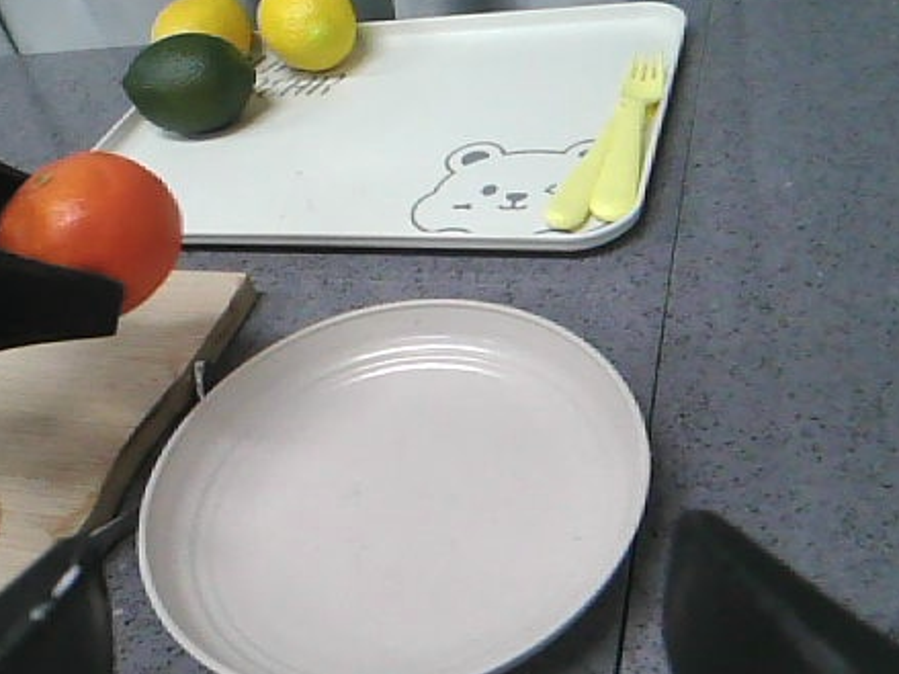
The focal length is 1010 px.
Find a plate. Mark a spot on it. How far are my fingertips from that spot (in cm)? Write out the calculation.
Where the fingertips would meet: pixel (404, 599), depth ≈ 11.7 cm
Plate: pixel (406, 494), depth ≈ 40.2 cm
Forward = object depth − fingertip depth = 40.2 − 11.7 = 28.5 cm
Right of the fingertips ≈ 0.8 cm
Down from the fingertips ≈ 3.7 cm
Distance = √(forward² + right² + down²) = √(28.5² + 0.8² + 3.7²) = 28.8 cm
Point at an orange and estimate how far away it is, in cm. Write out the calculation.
Position in the image: (91, 212)
Edges: (26, 183), (175, 261)
Size in pixels = √((175 − 26)² + (261 − 183)²) = 168 px
Real size ≈ 6.2 cm
Distance = focal length × real size / size in pixels = 1010 × 6.2 / 168 = 37.3 cm
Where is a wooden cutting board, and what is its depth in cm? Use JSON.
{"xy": [50, 427], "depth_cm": 46.6}
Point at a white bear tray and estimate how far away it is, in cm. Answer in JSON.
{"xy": [441, 140], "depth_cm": 61.3}
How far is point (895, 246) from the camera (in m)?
0.456
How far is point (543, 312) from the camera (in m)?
0.475
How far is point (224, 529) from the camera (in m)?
0.403
